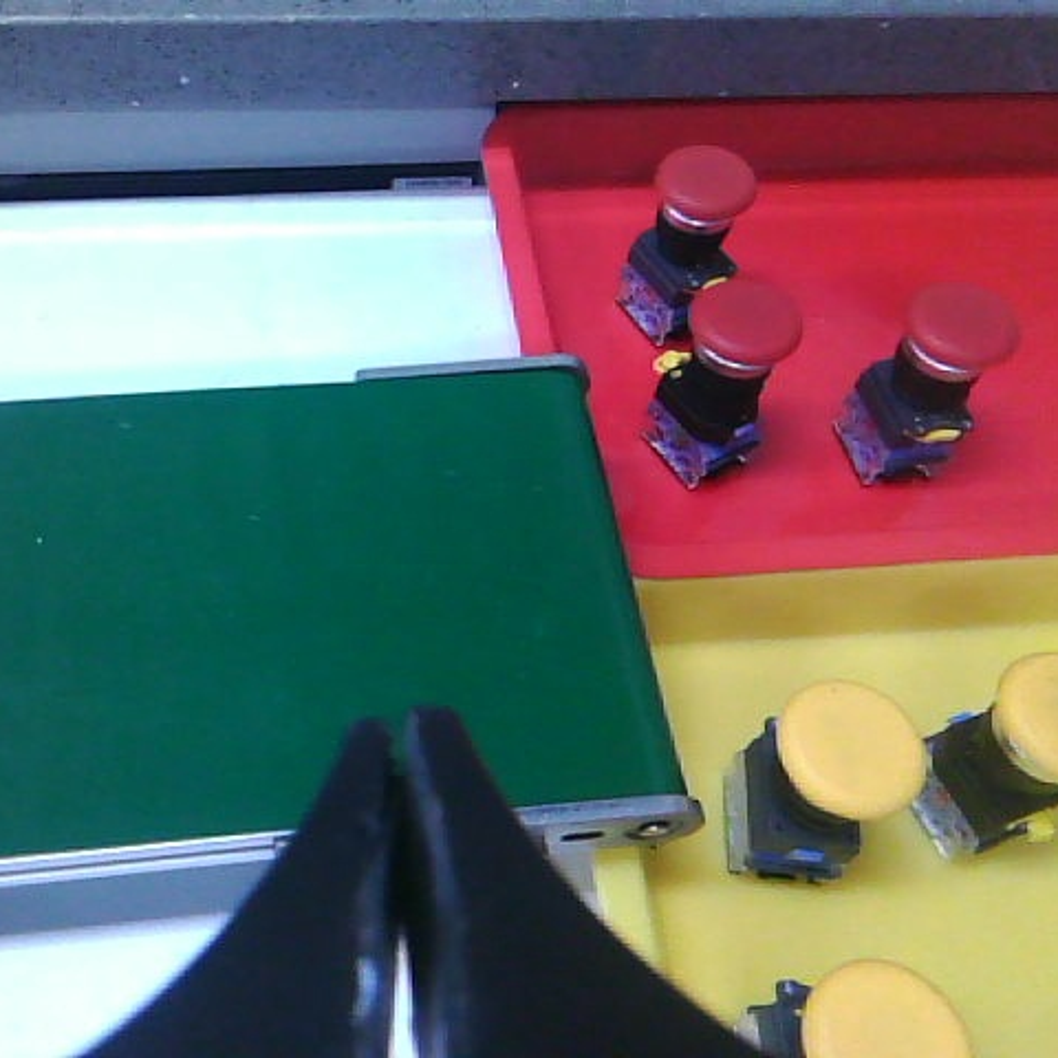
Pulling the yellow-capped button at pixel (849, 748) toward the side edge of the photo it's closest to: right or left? right
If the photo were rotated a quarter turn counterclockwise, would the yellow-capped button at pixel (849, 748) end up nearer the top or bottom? top
